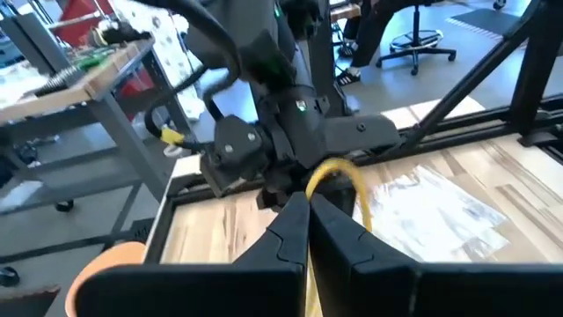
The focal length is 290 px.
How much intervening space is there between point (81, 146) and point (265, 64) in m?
3.355

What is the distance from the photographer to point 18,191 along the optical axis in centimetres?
175.0

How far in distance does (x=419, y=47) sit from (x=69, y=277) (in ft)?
10.767

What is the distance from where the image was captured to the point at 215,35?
0.163 m

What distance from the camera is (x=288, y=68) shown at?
0.215 m

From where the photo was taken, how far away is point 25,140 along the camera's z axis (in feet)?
5.928

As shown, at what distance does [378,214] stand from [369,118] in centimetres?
35.7

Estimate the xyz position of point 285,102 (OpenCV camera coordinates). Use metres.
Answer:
(0.002, -0.047, 0.231)

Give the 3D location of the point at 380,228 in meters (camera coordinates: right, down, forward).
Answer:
(0.159, 0.111, 0.466)

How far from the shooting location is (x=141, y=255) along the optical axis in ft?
1.948

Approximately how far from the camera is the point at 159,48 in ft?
8.385

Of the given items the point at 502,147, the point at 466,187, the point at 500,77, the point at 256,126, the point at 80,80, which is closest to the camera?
the point at 256,126

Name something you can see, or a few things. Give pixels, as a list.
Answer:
- yellow rubber band (345, 174)

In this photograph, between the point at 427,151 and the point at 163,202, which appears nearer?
the point at 427,151

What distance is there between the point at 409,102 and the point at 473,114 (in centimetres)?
173.1

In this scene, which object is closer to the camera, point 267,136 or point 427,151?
point 267,136

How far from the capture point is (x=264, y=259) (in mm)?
60

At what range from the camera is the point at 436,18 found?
3.459 meters
